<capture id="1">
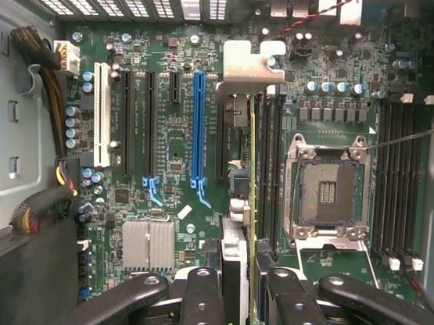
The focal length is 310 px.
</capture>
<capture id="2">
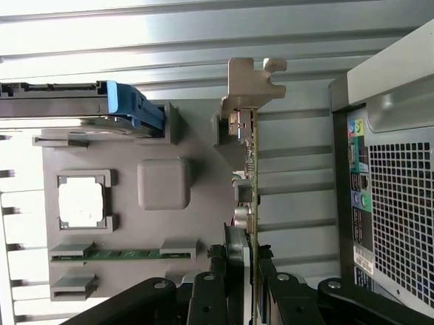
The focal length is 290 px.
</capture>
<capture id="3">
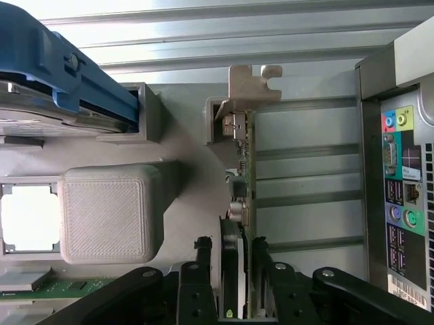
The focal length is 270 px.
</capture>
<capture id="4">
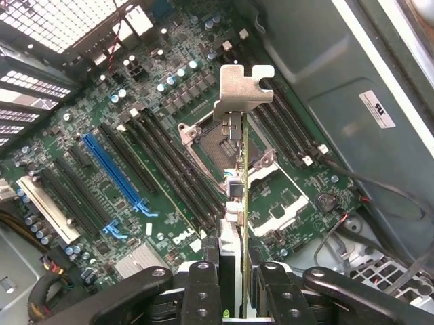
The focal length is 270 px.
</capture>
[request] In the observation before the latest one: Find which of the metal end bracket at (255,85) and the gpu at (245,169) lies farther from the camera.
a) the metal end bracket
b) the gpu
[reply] b) the gpu
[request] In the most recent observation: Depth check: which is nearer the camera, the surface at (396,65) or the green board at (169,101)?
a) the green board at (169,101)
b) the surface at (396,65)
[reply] b) the surface at (396,65)
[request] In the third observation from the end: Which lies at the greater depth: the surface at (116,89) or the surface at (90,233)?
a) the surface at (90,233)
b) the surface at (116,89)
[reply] a) the surface at (90,233)
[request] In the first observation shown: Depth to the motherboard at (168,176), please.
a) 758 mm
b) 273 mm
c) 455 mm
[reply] b) 273 mm
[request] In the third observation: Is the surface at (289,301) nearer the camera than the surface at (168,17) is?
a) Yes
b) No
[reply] a) Yes
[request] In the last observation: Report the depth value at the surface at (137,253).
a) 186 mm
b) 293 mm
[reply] b) 293 mm
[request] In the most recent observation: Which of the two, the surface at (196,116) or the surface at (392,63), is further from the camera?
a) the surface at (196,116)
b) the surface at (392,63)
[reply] a) the surface at (196,116)
